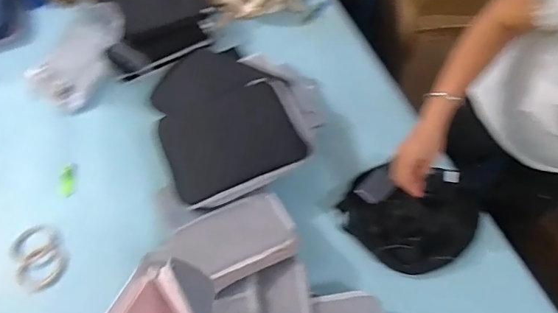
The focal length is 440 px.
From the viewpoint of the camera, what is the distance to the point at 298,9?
1.316 m

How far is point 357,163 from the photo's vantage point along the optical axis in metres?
1.023

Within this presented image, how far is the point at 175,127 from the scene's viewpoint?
923mm

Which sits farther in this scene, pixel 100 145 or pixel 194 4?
pixel 194 4

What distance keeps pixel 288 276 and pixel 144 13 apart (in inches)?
34.13

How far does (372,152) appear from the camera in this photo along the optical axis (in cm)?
106.0

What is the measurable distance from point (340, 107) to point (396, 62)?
0.636m

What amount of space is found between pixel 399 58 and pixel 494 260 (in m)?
1.010

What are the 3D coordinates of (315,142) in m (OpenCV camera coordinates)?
(0.085, -0.032, 1.012)

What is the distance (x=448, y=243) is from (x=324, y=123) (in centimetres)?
36.7

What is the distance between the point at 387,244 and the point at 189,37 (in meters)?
0.747

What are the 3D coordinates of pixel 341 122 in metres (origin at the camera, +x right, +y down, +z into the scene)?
(0.150, -0.081, 1.047)

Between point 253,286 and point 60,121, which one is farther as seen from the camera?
point 60,121

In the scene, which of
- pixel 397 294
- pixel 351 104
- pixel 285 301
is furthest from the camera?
pixel 351 104

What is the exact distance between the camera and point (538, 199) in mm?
1059

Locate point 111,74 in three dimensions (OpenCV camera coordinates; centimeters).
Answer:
(-43.3, -21.4, 112.5)

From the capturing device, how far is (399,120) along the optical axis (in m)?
1.136

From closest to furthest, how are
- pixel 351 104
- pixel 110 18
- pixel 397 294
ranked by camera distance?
pixel 397 294
pixel 110 18
pixel 351 104

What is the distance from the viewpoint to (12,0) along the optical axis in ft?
4.249

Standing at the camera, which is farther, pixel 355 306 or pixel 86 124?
pixel 86 124

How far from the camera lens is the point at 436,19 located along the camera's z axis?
1.535 meters

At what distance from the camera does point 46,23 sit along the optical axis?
1.285 metres

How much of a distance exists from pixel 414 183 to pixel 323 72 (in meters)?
0.537
